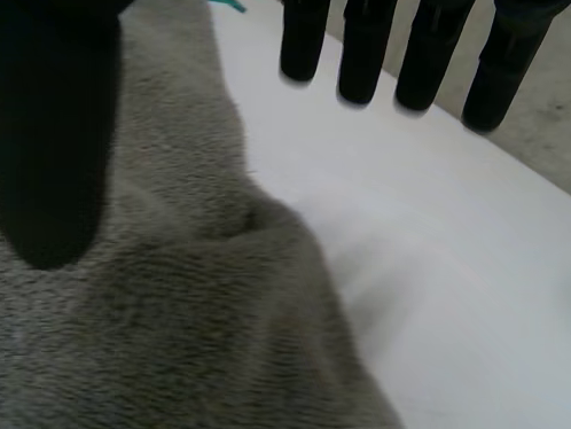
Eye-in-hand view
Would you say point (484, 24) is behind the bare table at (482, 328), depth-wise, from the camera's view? yes
